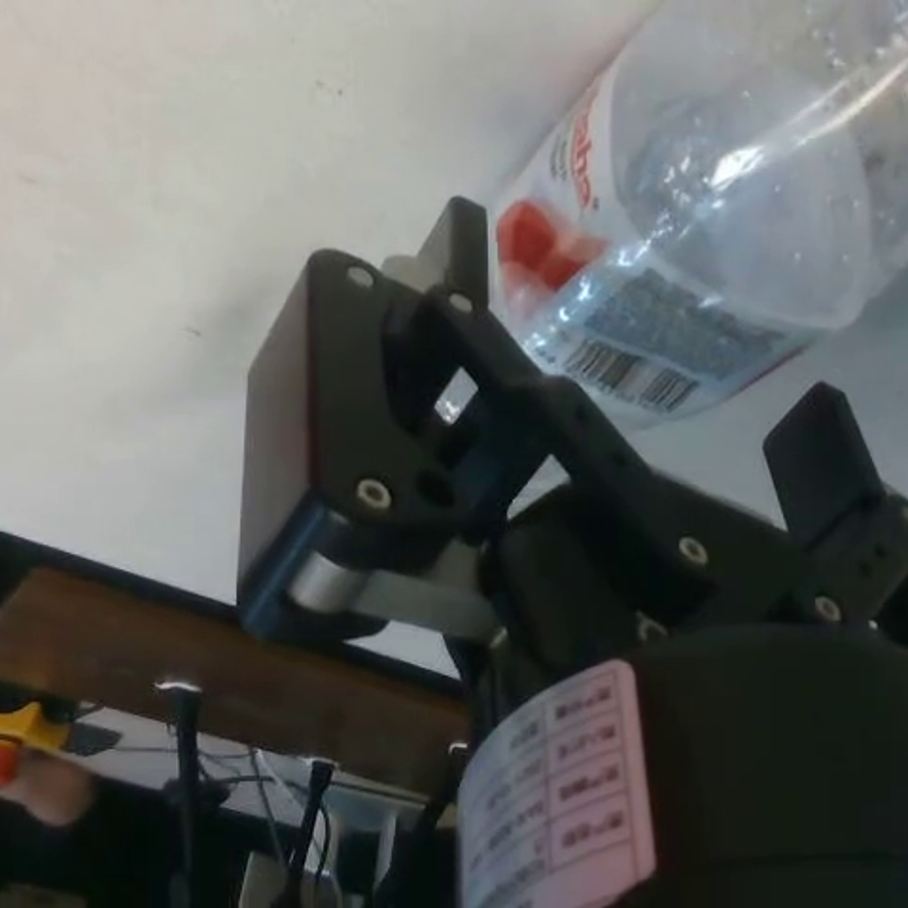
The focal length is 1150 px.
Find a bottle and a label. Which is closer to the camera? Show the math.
Bottle: pixel (748, 174), depth ≈ 19.6 cm
Label: pixel (625, 322), depth ≈ 22.9 cm
Depths: 19.6 < 22.9
Answer: bottle
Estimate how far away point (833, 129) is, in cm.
18.9
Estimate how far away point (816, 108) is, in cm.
18.8
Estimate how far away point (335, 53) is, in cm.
26.1
